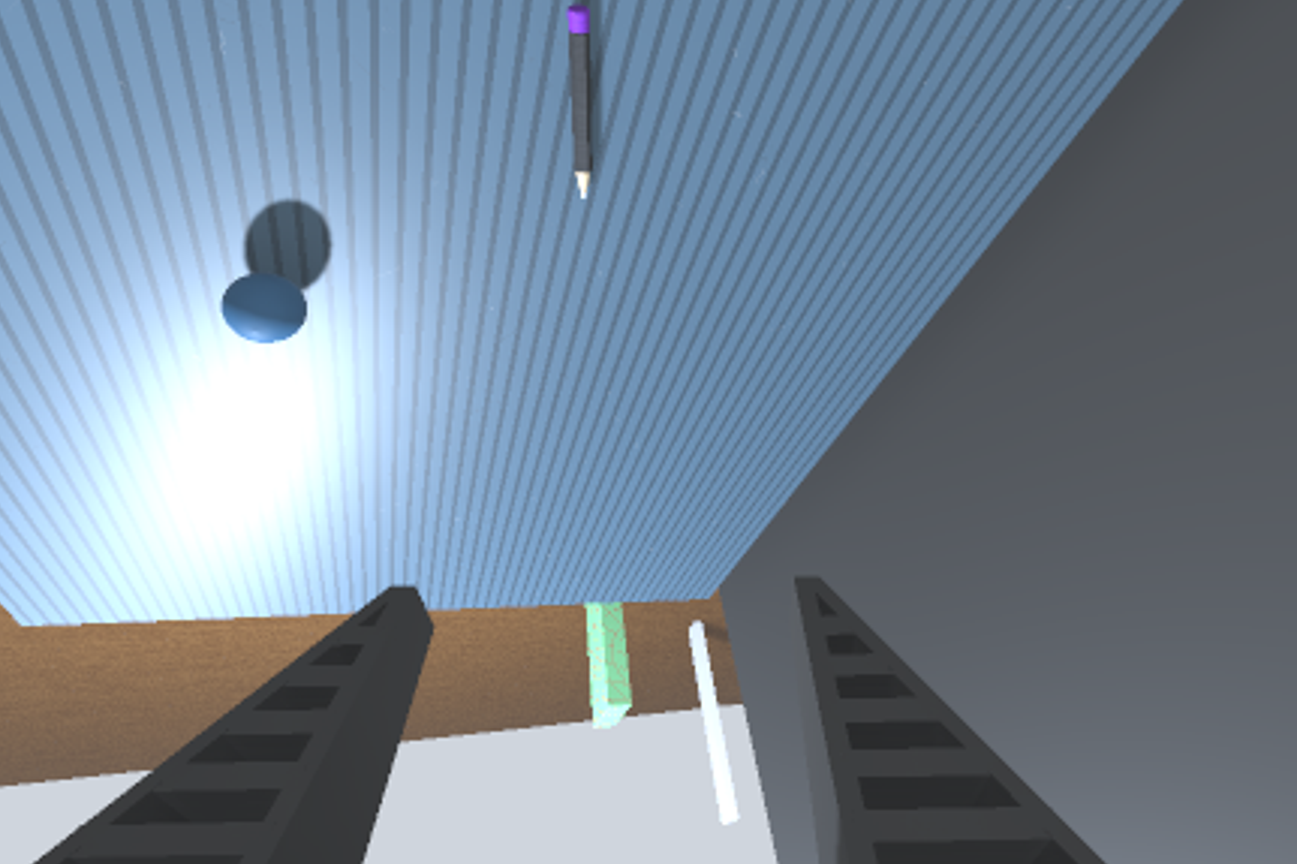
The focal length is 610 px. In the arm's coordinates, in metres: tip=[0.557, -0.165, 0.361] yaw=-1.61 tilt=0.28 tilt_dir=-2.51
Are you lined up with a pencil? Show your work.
Pencil: at (582, 94)
Going straight down, the gripper lands at: (559, 44)
Offset right in the picture ~ 0.008 m
Offset up in the picture ~ -0.023 m
Picture right, in the arm's axes = (cos(yaw), sin(yaw)) = (cos(-1.61), sin(-1.61)) = (-0.039, -0.999)
Picture up, in the arm's axes = (-sin(yaw), cos(yaw)) = (0.999, -0.039)
Move = offset right * picture right + offset up * picture up = 0.008 * (-0.039, -0.999) + (-0.023) * (0.999, -0.039) = (-0.023, -0.007) m
New position = tip + move = (0.557, -0.165) + (-0.023, -0.007) = (0.534, -0.172) m
Length of the move = sqrt((-0.023)**2 + (-0.007)**2) = 0.024 m
Lined up (within 0.02 m)? 0.024 >= 0.02, so no
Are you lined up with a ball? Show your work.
Ball: at (263, 308)
Going straight down, the gripper lands at: (559, 44)
Offset right in the picture ~ -0.193 m
Offset up in the picture ~ -0.115 m
Picture right, in the arm's axes = (cos(yaw), sin(yaw)) = (cos(-1.61), sin(-1.61)) = (-0.039, -0.999)
Picture up, in the arm's axes = (-sin(yaw), cos(yaw)) = (0.999, -0.039)
Move = offset right * picture right + offset up * picture up = -0.193 * (-0.039, -0.999) + (-0.115) * (0.999, -0.039) = (-0.107, 0.197) m
New position = tip + move = (0.557, -0.165) + (-0.107, 0.197) = (0.450, 0.032) m
Length of the move = sqrt((-0.107)**2 + 0.197**2) = 0.224 m
Lined up (within 0.02 m)? 0.224 >= 0.02, so no
